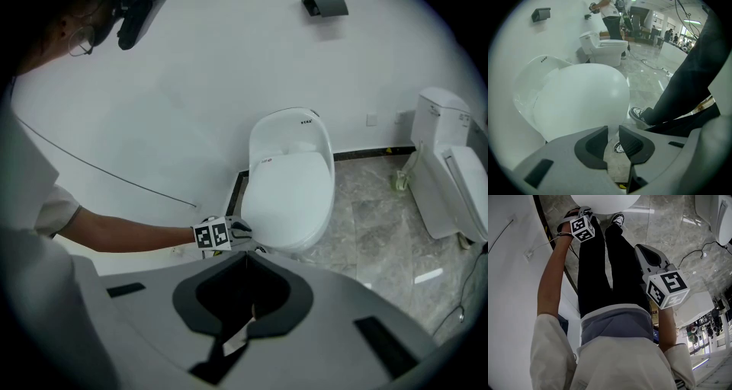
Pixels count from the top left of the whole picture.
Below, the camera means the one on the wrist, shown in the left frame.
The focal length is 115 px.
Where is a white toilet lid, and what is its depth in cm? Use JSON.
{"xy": [293, 198], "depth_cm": 42.0}
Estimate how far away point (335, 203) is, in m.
0.696
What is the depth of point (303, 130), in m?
0.446
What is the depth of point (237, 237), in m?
0.359
